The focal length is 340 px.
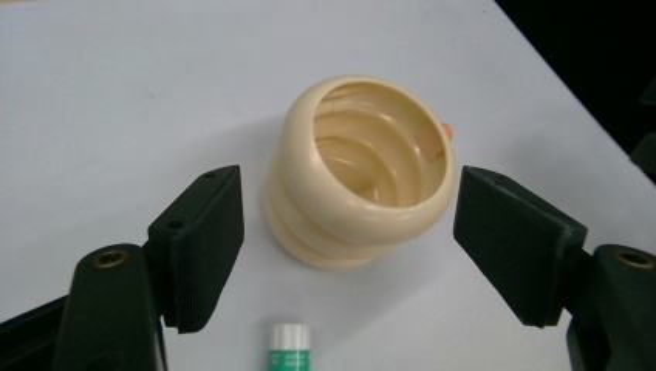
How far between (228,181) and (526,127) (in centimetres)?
39.1

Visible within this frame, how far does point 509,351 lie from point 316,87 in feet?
0.809

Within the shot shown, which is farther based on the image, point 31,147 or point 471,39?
point 471,39

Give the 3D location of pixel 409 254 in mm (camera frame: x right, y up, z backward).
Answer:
(64, -54, -267)

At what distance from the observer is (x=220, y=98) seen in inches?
10.78

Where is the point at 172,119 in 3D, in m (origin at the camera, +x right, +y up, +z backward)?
(-0.118, 0.050, -0.253)

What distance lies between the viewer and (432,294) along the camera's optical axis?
0.849ft

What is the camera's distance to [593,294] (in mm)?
65

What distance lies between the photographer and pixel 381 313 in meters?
0.241

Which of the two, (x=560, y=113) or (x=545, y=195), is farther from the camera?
(x=560, y=113)

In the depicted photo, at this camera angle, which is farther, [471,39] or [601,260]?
[471,39]

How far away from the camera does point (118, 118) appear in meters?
0.241

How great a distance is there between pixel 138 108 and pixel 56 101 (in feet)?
0.168

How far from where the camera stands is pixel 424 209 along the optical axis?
0.556ft

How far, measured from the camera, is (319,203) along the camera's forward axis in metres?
0.162

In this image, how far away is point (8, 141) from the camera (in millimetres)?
214

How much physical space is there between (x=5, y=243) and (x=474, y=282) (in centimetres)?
31.9

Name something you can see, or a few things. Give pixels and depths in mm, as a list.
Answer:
- cup [359,175]: 261 mm
